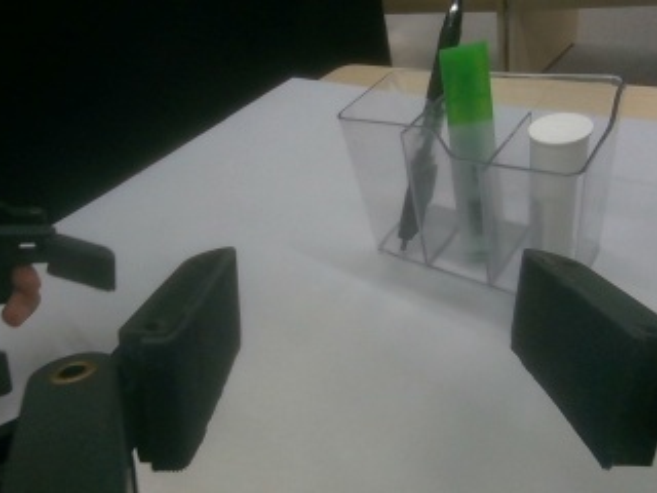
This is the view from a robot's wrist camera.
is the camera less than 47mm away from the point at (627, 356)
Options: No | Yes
No
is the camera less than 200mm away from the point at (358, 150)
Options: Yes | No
No
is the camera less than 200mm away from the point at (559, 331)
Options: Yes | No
Yes
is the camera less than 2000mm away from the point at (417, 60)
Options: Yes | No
No
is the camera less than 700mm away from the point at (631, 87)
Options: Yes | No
Yes
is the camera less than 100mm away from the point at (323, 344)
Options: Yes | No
No
